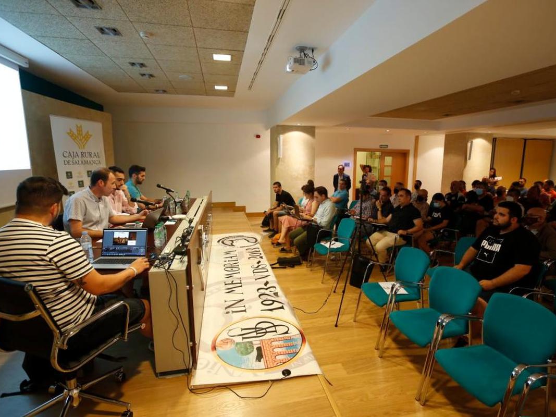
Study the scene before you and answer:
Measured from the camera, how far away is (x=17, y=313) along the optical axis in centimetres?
152

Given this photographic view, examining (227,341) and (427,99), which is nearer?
(227,341)

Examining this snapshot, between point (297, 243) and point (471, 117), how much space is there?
607cm

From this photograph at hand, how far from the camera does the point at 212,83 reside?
5277mm

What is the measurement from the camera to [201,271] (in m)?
3.21

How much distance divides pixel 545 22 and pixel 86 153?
6605 millimetres

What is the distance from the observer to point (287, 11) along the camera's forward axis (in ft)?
8.52

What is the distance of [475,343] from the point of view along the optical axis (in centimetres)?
253

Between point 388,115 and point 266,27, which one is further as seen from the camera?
point 388,115

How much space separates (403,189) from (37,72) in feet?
19.6

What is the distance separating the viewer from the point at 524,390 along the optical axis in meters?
1.43

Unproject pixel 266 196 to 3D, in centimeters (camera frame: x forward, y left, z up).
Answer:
(899, 33, 36)

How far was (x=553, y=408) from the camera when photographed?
6.29 feet

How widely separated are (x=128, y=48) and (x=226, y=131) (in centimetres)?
484

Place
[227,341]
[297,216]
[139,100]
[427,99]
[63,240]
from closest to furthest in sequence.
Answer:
[63,240]
[227,341]
[427,99]
[297,216]
[139,100]

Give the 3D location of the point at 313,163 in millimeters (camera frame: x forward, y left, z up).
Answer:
(7194, -915, 1112)

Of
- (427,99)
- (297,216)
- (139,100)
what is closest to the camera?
(427,99)

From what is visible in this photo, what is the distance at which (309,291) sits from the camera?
3762 millimetres

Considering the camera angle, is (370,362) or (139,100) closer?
(370,362)

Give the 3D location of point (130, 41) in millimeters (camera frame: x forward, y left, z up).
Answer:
(3343, 1651, 1879)

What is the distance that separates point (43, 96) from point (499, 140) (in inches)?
514

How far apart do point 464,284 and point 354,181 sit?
806 centimetres

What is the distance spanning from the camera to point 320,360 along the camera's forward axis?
97.0 inches
